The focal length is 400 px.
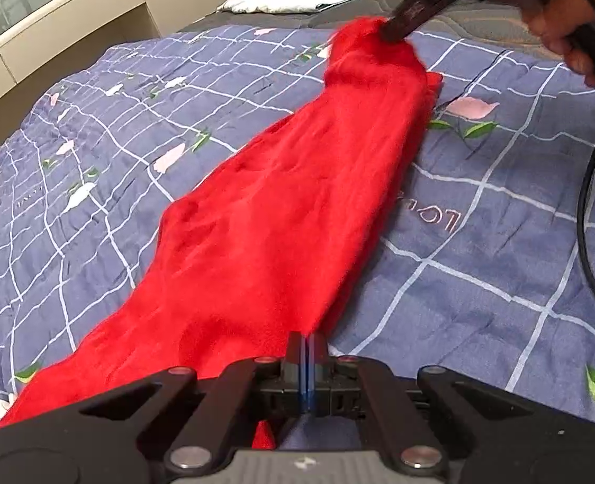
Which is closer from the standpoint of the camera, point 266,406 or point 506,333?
point 266,406

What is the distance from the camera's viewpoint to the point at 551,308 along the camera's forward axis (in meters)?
0.149

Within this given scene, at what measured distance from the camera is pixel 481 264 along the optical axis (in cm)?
18.2

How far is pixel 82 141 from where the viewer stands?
56.2 centimetres

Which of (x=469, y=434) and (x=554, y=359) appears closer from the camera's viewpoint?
(x=469, y=434)

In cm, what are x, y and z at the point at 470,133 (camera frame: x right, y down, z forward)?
(12.4, -7.9, 25.7)

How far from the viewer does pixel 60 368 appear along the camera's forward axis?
20.9cm

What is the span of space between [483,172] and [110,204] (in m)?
0.336

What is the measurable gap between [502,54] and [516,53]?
0.019 m

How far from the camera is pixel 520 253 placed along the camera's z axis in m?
0.177

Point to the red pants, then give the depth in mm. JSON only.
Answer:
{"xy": [261, 219], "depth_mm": 232}

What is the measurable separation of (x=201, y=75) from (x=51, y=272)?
364 mm

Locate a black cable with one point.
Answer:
(582,217)

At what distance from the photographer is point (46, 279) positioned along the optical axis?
12.67 inches

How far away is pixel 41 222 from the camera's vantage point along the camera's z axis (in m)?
0.415

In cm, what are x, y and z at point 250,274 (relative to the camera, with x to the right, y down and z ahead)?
(-2.5, 1.7, 20.5)

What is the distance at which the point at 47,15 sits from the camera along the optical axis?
3.776 ft

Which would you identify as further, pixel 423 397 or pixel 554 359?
pixel 554 359

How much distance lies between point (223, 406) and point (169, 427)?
0.013 m
